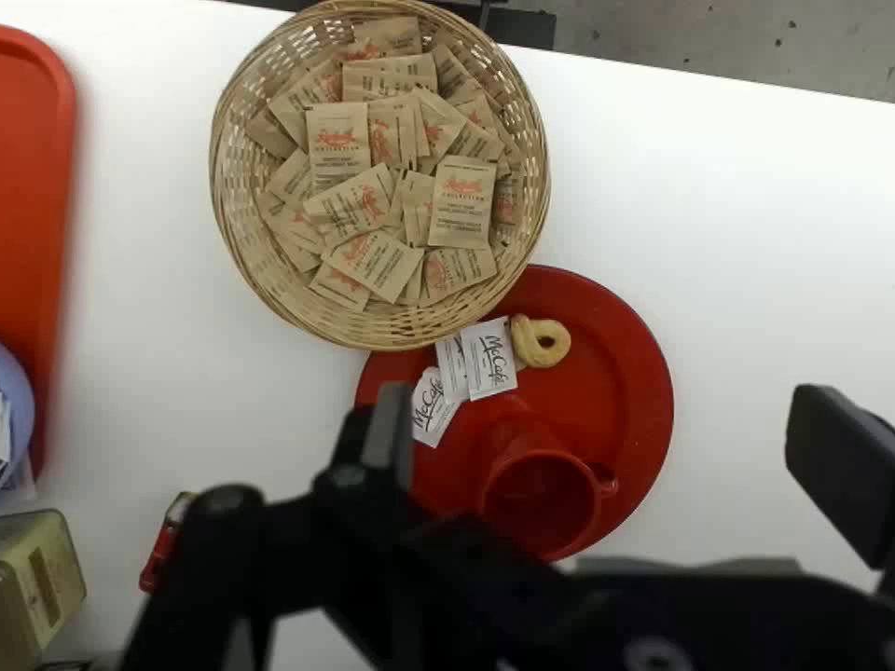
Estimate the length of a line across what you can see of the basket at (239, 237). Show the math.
Actual span ≈ 20.5 cm
Edges: (210, 175), (550, 175)
Apparent span = 550 - 210 = 340 px
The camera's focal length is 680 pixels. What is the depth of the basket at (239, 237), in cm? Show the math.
Distance from the camera = focal length × actual span / apparent span = 680 × 20.5 / 340 = 41.0 cm
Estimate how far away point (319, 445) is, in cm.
54.3
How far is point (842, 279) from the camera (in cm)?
54.4
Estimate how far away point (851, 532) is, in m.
0.136
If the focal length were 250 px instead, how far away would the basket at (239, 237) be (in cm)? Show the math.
Distance from the camera = focal length × actual span / apparent span = 250 × 20.5 / 340 = 15.1 cm
